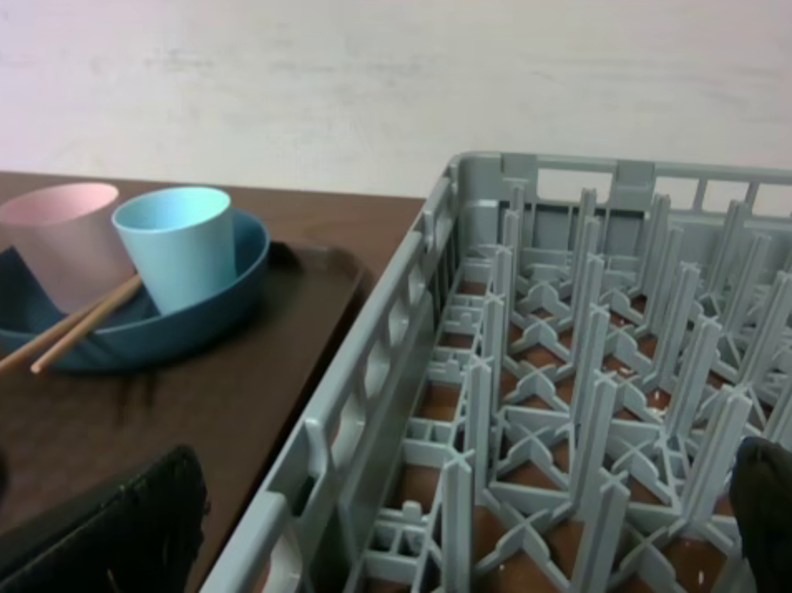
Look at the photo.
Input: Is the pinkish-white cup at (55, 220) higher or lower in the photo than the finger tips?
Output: higher
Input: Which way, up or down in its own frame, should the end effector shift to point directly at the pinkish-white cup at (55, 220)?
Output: down
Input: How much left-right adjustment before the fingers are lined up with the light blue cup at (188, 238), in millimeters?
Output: 179 millimeters left
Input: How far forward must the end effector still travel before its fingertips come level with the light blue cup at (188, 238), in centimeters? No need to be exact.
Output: 27 centimeters
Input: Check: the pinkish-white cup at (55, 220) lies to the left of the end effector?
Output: yes
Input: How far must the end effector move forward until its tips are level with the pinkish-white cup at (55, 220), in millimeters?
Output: 305 millimeters
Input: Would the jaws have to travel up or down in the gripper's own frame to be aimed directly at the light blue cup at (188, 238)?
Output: down
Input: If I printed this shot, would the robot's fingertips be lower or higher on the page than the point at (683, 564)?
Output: higher
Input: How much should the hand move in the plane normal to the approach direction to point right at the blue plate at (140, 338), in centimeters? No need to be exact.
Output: 20 centimeters left / 9 centimeters down
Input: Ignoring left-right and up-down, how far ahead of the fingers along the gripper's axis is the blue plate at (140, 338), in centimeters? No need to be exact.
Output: 22 centimeters
